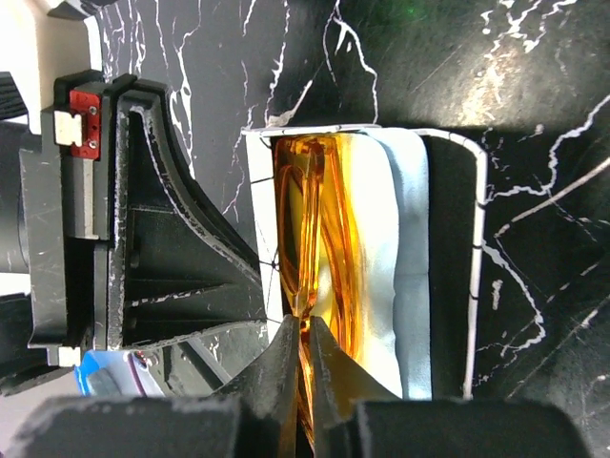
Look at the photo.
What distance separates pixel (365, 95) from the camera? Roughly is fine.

Roughly 13 centimeters from the viewpoint.

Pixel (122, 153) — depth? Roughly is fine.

About 11 centimeters from the camera.

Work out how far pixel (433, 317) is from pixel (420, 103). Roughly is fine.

Roughly 7 centimeters.

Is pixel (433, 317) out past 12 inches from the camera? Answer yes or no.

No.

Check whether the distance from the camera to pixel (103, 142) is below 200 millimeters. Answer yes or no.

Yes.

